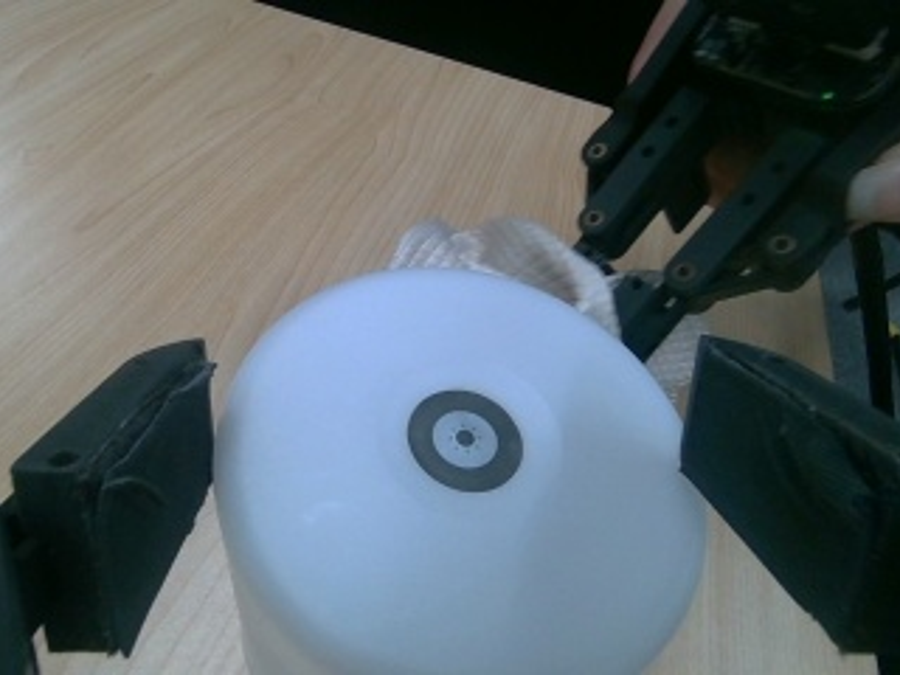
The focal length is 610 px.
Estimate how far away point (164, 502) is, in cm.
7.6
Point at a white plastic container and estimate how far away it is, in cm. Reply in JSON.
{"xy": [462, 516], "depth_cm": 8.1}
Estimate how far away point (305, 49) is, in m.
0.436
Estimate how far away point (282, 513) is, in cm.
8.0
